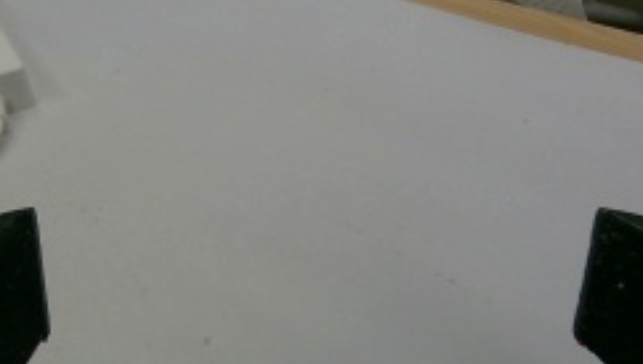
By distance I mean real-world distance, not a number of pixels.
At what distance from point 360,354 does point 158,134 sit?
15.5cm

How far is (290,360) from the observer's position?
19.3 cm

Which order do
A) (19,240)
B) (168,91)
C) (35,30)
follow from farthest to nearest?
(35,30), (168,91), (19,240)

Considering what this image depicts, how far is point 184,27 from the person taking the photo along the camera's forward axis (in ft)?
1.252

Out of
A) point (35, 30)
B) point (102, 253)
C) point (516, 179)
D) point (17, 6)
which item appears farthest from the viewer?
point (17, 6)

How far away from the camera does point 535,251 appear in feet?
0.792

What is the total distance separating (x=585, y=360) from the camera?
203 mm

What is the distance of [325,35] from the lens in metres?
0.382

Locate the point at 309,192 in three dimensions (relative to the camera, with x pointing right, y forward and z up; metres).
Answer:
(-0.006, 0.260, -0.005)

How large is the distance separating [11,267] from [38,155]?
0.695 ft

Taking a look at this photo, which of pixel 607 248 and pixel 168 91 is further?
pixel 168 91

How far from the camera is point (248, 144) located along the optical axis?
285 millimetres

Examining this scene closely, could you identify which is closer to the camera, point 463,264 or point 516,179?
point 463,264

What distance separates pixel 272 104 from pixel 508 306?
0.529ft

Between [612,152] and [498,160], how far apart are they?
5.8 cm

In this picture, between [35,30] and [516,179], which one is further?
[35,30]

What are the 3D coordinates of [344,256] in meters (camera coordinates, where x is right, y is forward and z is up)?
(0.008, 0.232, -0.030)

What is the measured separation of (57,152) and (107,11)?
6.54 inches

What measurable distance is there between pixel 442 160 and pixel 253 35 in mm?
162

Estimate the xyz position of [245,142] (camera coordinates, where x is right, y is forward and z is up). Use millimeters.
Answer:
(-38, 286, 20)

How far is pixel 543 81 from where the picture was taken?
35.0cm

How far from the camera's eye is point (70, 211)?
0.786ft

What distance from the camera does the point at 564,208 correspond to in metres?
0.264
